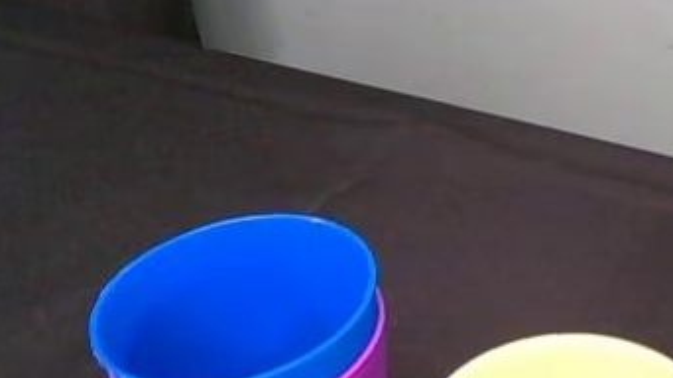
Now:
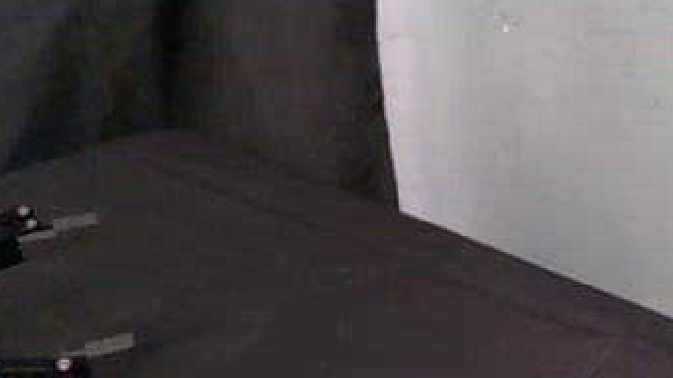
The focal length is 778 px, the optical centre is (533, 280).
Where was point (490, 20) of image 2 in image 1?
out of view
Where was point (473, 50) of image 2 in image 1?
out of view
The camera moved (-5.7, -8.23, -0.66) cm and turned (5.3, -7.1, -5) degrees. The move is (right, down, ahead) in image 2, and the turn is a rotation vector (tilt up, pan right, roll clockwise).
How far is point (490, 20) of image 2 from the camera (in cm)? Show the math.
Match in image 1: out of view, so can't triangulate
Estimated depth ≈ 82.2 cm
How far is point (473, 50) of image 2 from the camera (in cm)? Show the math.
Match in image 1: out of view, so can't triangulate
Estimated depth ≈ 85.7 cm
